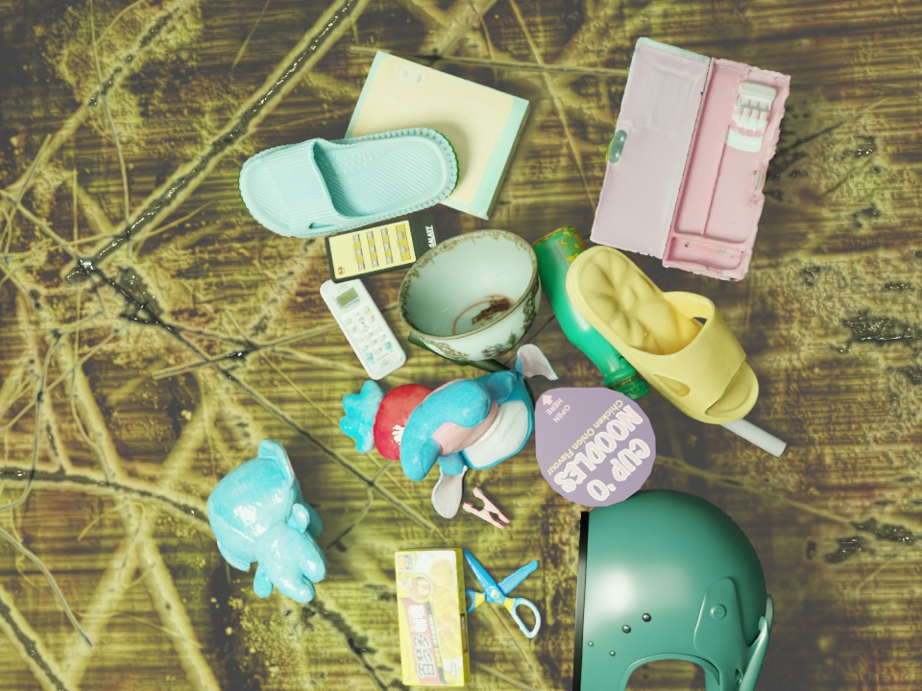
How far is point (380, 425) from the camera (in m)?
0.99
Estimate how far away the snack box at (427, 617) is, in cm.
100.9
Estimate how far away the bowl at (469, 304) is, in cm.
97.4
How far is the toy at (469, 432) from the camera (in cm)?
94.8
